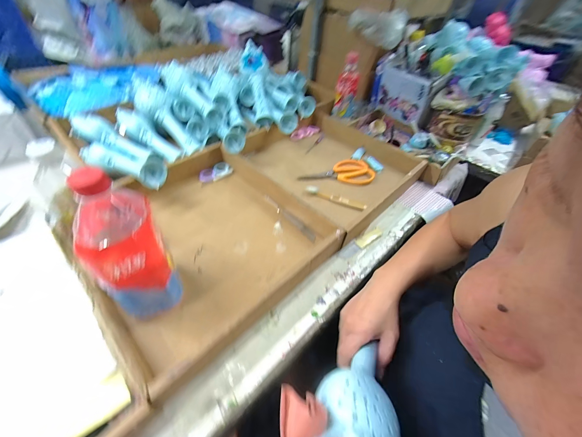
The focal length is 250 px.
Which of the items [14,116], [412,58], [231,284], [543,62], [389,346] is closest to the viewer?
[389,346]

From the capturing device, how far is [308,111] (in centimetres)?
73.9

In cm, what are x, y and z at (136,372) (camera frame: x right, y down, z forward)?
(-17.0, 16.9, 27.7)

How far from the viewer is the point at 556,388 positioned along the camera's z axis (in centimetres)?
6.6

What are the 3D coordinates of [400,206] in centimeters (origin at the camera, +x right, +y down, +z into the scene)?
(25.3, -2.8, 58.1)

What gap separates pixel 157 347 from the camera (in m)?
0.336

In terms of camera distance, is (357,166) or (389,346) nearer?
(389,346)

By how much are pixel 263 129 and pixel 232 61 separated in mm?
498

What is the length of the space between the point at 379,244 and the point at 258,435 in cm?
38.6

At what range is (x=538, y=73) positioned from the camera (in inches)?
47.38

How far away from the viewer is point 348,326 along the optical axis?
0.352m

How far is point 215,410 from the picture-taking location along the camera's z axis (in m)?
0.300

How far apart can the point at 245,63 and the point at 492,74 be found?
2.082 feet

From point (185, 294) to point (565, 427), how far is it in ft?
1.346

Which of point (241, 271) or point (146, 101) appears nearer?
point (241, 271)

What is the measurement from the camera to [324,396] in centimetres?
24.0

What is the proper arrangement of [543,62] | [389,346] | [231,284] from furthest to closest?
[543,62] > [231,284] > [389,346]

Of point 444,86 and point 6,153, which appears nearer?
point 6,153

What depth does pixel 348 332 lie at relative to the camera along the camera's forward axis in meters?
0.344

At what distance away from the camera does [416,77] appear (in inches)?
26.77

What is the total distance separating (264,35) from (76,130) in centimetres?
89.0

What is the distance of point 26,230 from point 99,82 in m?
0.593

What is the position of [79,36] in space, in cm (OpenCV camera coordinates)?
(-73.5, -63.5, 87.7)
